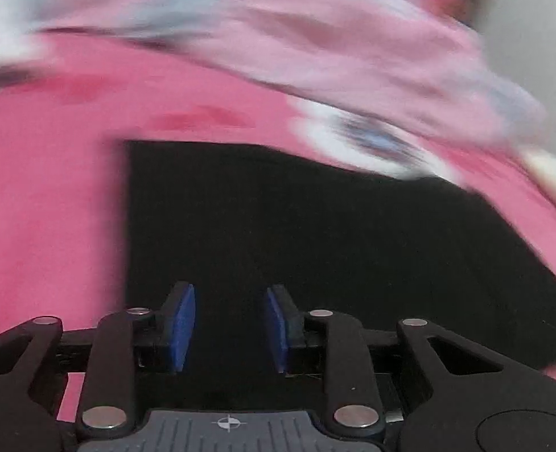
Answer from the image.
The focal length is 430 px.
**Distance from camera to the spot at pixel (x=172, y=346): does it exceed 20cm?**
no

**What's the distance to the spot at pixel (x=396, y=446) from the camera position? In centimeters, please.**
6cm

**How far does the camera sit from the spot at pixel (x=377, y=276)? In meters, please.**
0.33m

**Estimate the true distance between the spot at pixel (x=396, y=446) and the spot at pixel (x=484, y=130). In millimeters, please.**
809mm

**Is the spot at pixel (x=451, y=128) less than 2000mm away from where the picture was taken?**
yes

